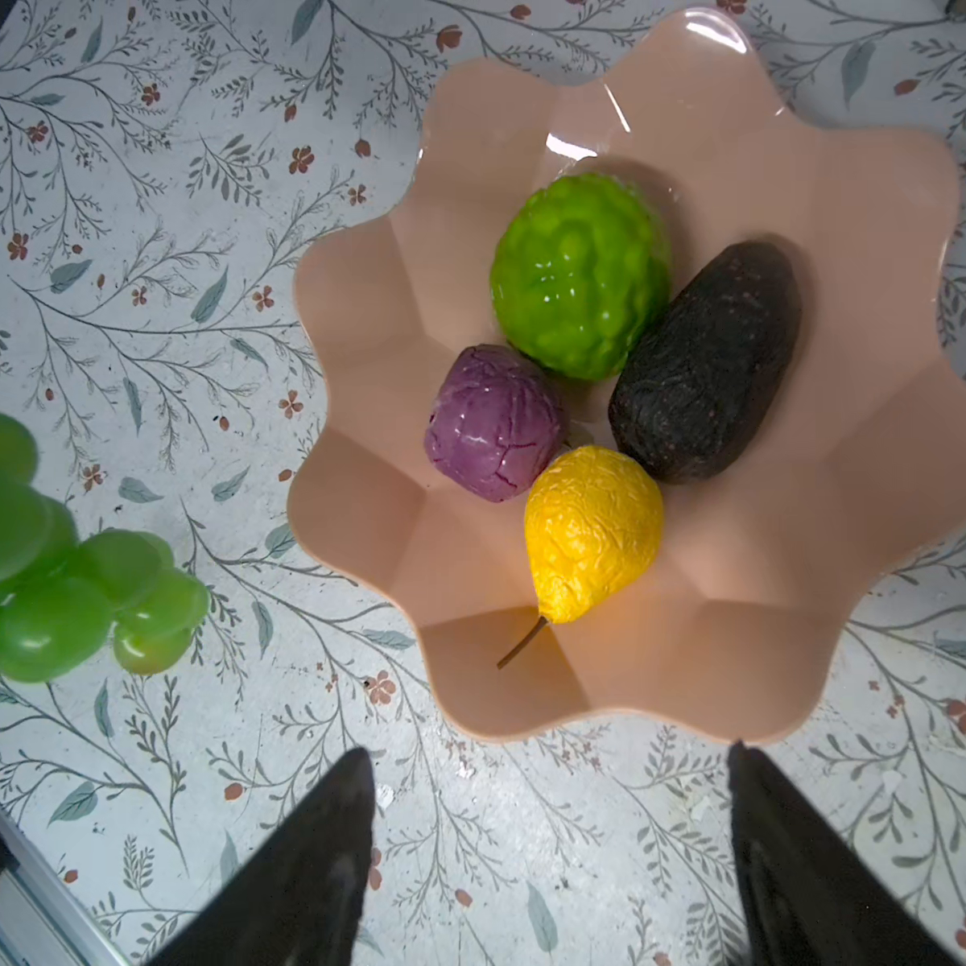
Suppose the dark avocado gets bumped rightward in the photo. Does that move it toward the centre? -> No
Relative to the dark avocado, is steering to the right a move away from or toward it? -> Toward
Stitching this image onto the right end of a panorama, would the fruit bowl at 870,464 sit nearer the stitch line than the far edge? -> No
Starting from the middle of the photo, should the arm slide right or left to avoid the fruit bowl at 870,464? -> Left
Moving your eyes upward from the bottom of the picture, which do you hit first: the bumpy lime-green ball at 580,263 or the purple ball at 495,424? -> The purple ball
